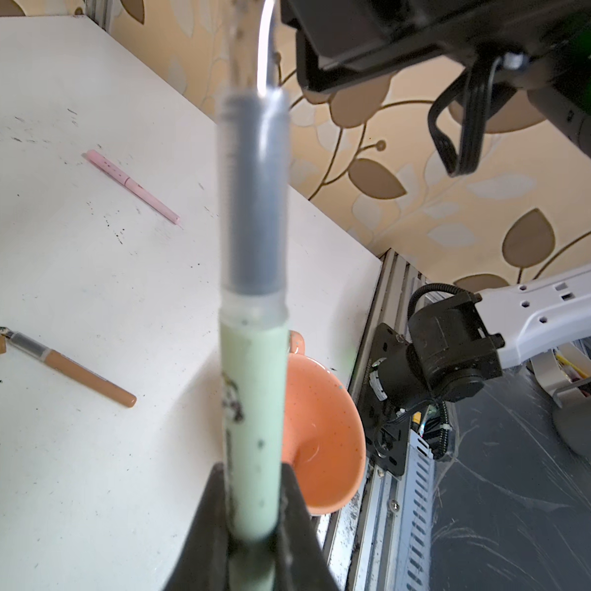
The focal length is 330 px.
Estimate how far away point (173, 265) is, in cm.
39.3
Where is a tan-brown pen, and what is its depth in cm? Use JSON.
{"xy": [21, 341], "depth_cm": 27.2}
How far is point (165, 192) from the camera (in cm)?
45.4
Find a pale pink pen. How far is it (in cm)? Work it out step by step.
Position in the image: (97, 158)
Opposite edges: (87, 151), (179, 220)
Size in pixels = sqrt((179 - 87)**2 + (220 - 151)**2) = 115 px
Actual size ~ 14.1 cm
Distance = focal length * actual size / size in pixels = 330 * 14.1 / 115 = 40.5 cm
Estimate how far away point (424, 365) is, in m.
0.344
